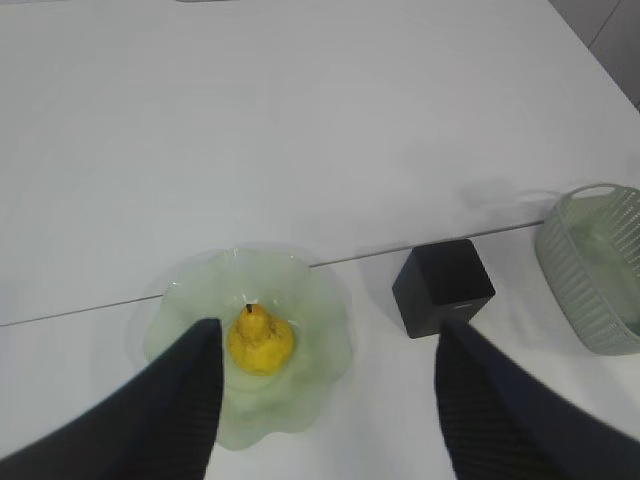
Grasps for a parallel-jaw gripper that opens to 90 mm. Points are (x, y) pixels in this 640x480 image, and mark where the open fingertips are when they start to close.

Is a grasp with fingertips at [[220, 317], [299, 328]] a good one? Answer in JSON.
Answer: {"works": true}

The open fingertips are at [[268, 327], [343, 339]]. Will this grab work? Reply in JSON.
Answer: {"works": false, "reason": "finger_hits_object"}

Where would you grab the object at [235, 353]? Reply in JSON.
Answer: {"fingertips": [[219, 325], [298, 337]]}

